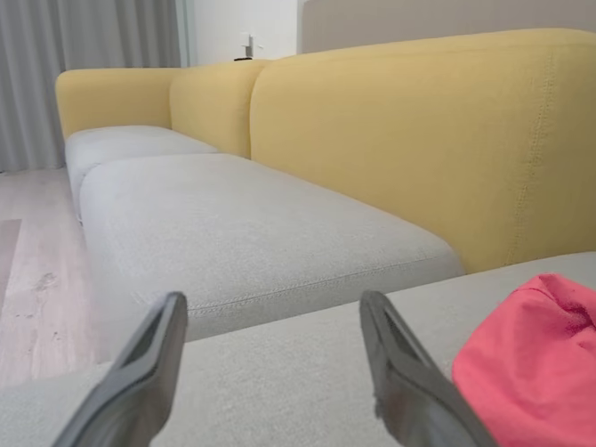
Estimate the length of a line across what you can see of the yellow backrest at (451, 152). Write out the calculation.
Physical span ≈ 43.4 cm
Endpoints: (441, 39), (462, 261)
Span in the image = √((462 − 441)² + (261 − 39)²) = 223 px
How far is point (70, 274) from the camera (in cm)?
144.6
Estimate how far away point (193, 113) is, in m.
2.145
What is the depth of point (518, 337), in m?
0.270
